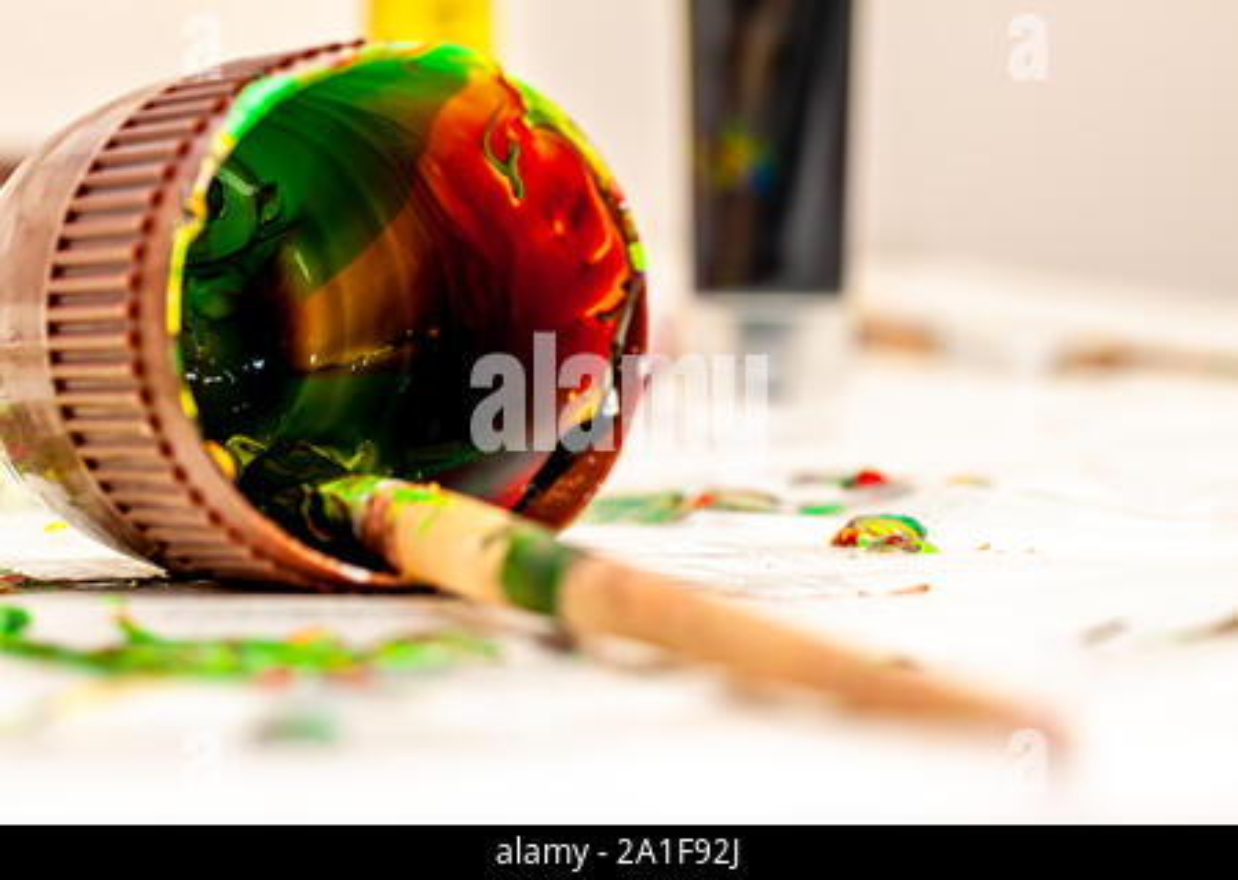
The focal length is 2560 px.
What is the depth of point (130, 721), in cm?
25.2
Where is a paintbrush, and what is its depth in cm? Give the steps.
Location: (592, 587)
Opposite edges: (246, 471), (1044, 730)
Size in pixels = √((1044 − 246)² + (730 − 471)²) = 839 px
Physical size ≈ 9.0 cm
Distance from the camera = focal length × physical size / size in pixels = 2560 × 9.0 / 839 = 27.5 cm
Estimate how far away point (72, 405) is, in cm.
29.3
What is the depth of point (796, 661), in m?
0.253
